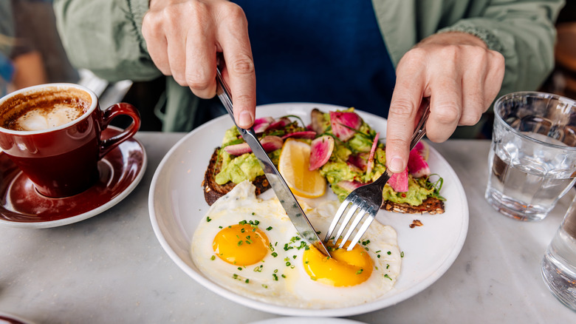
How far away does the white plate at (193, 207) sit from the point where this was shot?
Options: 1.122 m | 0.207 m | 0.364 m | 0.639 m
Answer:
0.364 m
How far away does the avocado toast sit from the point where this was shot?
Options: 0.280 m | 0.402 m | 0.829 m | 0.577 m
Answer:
0.402 m
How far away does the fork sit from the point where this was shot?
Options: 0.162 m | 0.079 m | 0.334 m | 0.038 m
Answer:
0.334 m
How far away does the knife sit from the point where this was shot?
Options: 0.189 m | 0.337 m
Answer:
0.337 m
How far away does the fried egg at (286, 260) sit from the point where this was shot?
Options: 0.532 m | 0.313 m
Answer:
0.313 m
